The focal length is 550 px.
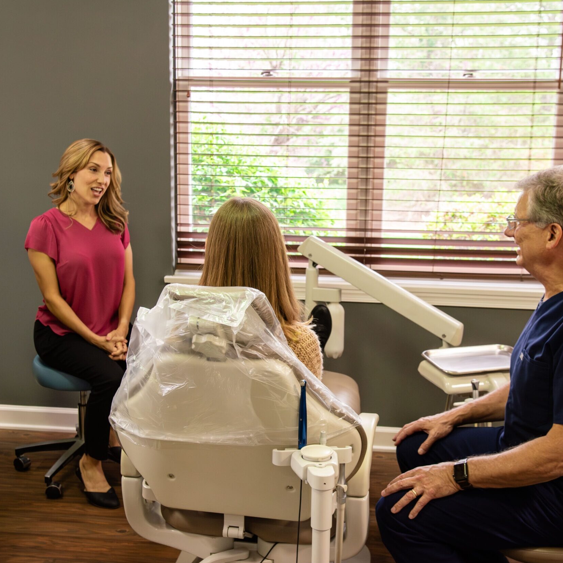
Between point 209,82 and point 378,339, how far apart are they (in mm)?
1407

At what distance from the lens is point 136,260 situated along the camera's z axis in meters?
2.61

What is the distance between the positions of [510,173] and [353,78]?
2.69ft

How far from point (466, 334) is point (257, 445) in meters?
1.66

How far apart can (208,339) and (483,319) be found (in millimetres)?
1775

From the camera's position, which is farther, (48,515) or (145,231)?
(145,231)

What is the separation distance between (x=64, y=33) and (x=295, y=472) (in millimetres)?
2240

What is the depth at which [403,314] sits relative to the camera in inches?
73.3

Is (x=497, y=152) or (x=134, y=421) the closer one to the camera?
(x=134, y=421)

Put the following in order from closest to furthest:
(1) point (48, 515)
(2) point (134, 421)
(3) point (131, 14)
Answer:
(2) point (134, 421) < (1) point (48, 515) < (3) point (131, 14)

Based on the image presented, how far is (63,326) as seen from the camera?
226 centimetres

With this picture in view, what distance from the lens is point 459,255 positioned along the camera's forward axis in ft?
8.29

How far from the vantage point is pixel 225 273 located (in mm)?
1293

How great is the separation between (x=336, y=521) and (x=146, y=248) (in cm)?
174

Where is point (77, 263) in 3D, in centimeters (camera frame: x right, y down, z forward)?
(-82, -7, 222)

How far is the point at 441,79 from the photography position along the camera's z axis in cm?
242

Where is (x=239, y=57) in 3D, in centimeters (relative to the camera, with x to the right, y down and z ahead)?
(-19, -101, 249)

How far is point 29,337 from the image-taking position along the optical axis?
106 inches

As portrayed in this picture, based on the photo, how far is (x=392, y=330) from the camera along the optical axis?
99.7 inches

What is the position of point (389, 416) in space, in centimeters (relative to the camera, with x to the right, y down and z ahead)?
(51, 64, 260)

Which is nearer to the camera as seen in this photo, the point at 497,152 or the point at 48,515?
the point at 48,515

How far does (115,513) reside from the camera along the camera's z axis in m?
2.08

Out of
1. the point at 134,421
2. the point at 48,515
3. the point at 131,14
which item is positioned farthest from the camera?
the point at 131,14
